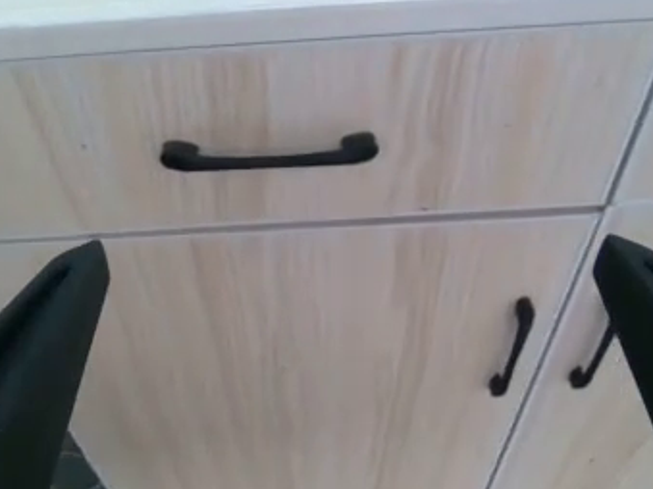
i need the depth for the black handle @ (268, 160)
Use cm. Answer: 39.5
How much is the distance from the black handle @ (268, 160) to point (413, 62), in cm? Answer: 10.2
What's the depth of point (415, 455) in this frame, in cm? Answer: 80.6
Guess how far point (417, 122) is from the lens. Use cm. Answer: 40.0
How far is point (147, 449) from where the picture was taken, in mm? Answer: 726
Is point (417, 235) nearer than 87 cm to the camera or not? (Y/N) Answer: Y
